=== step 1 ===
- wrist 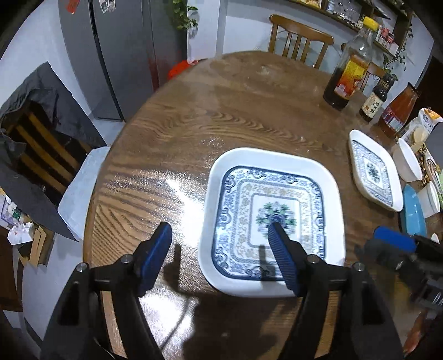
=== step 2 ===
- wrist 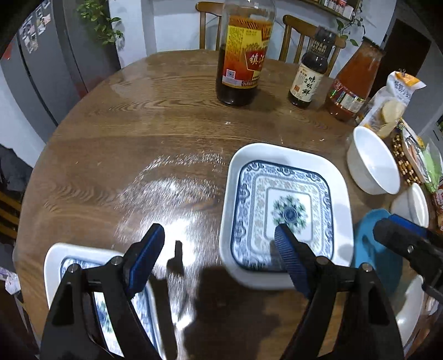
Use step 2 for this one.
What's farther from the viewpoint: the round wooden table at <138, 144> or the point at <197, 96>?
point at <197, 96>
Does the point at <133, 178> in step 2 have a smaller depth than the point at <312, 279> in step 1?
nope
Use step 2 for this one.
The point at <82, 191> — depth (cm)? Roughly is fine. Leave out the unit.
16
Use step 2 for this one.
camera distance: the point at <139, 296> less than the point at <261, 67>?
yep
